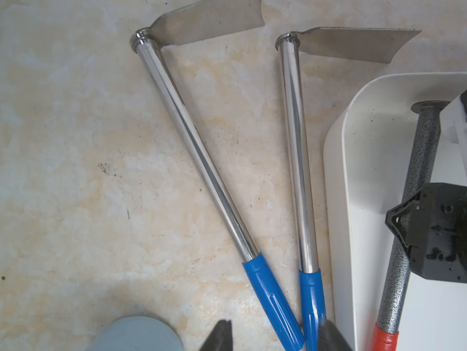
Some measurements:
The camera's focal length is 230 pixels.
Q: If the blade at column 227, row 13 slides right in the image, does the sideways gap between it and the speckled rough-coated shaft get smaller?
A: yes
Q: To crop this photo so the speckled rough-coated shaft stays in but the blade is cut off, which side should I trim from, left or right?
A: left
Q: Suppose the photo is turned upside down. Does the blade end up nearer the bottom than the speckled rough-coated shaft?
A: yes
